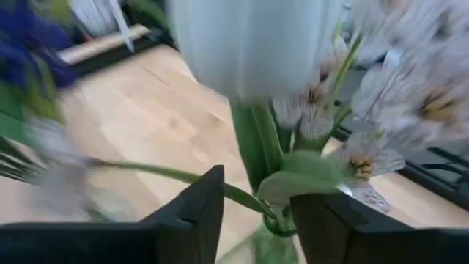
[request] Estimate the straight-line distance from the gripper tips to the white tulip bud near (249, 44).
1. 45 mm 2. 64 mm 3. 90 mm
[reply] 2. 64 mm
